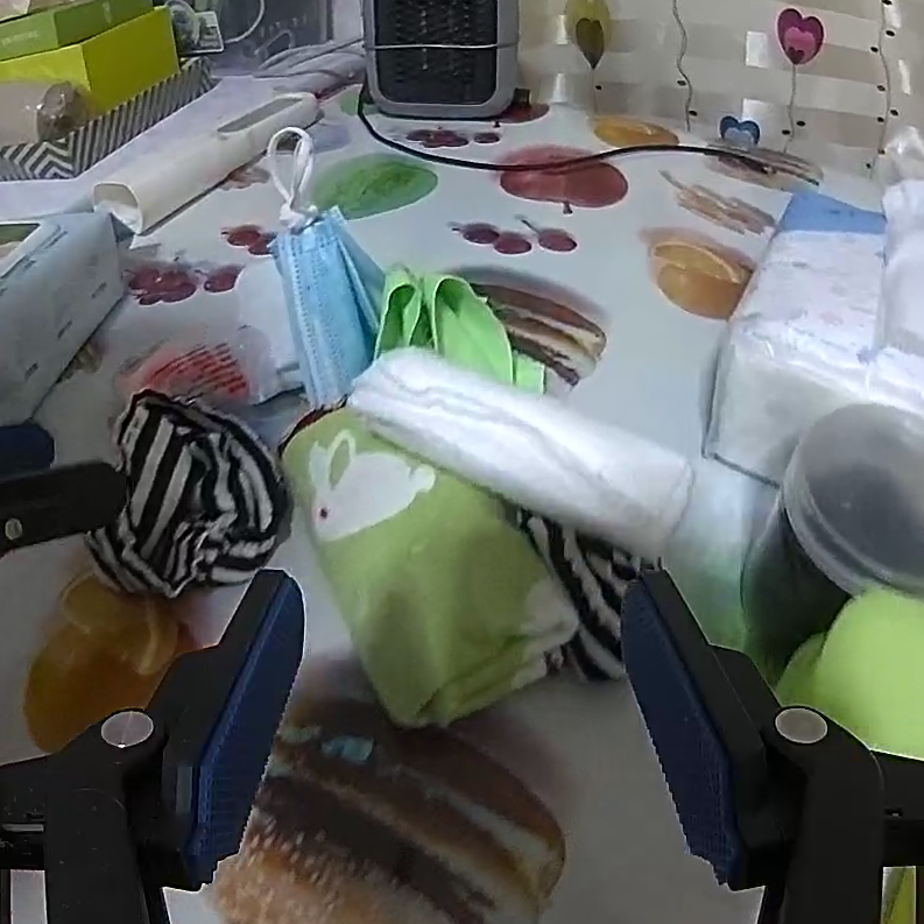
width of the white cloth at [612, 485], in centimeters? Approx. 3.1 centimeters.
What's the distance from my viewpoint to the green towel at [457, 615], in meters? Approx. 0.187 meters.
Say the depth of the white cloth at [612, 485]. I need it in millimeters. Approx. 185 millimeters.
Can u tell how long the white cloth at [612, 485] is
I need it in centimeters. Approx. 9.9 centimeters.
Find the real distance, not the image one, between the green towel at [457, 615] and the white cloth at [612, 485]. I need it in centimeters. Approx. 5.4 centimeters.
